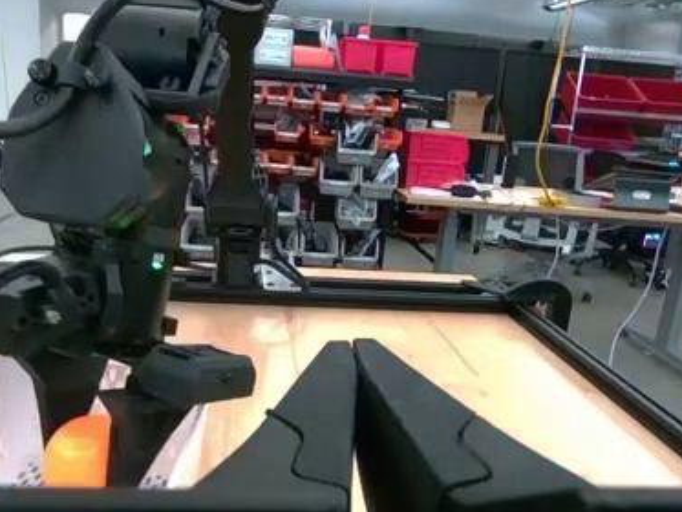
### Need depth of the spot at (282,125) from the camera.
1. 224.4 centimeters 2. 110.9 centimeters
1.

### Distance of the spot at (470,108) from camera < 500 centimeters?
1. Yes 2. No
1.

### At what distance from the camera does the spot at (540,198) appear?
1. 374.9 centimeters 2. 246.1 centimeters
2.

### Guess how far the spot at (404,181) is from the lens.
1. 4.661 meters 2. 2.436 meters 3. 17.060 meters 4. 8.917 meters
2.

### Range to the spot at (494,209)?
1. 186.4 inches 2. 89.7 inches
2.

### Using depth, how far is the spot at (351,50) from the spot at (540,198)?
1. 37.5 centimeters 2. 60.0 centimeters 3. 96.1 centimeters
3.

